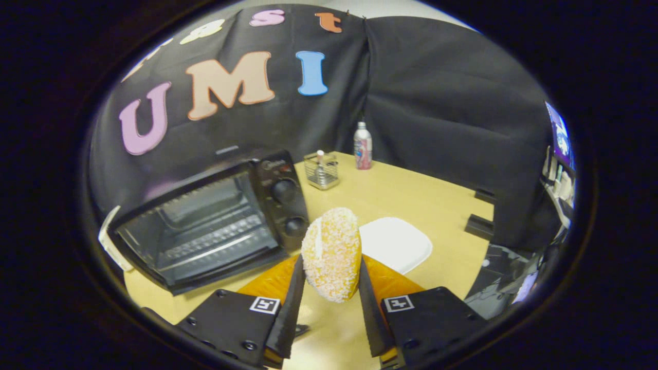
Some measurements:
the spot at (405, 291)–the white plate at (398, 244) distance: 0.217 metres
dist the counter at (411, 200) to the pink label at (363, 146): 0.295 metres
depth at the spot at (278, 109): 0.614 metres
